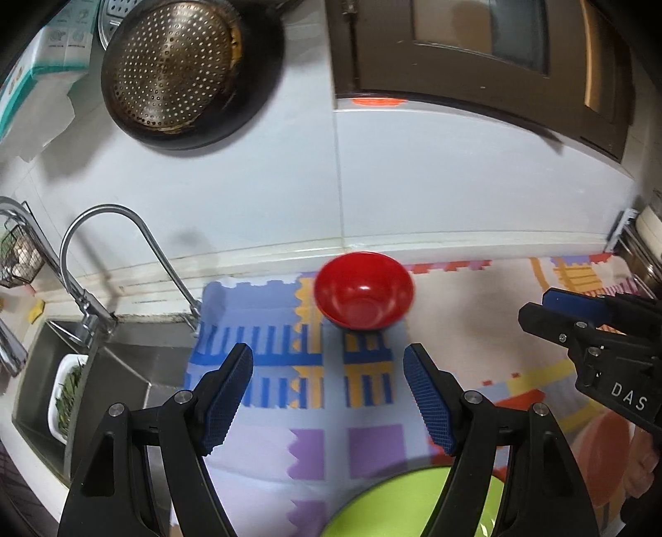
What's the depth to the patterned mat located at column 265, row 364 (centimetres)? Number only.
30.1
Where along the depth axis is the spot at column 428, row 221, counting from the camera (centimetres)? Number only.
34.4
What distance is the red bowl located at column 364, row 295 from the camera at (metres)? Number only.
0.339
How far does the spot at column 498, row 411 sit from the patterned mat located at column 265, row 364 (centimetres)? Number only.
28.1
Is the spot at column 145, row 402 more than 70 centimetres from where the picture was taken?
no
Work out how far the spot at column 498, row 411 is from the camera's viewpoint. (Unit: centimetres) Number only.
6.2
